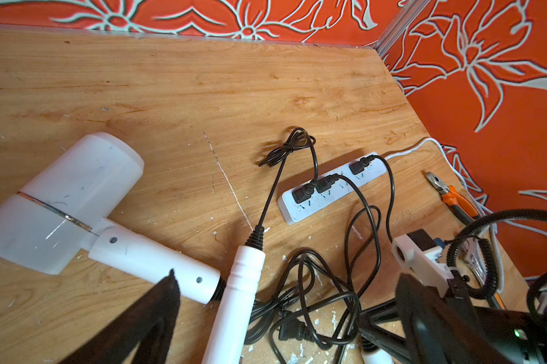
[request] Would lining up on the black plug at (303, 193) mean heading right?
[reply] Yes
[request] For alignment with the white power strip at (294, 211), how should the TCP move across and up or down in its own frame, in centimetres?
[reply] 1.2 cm to the right / 11.2 cm down
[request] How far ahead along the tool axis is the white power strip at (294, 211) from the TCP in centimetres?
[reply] Around 18.8 cm
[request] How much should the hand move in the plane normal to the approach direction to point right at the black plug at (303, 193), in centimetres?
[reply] 2.4 cm to the right / 8.8 cm down
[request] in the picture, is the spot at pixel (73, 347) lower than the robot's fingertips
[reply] Yes
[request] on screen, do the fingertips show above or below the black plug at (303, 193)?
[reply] Below
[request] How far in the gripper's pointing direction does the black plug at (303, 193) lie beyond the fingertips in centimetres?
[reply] Around 19.4 cm
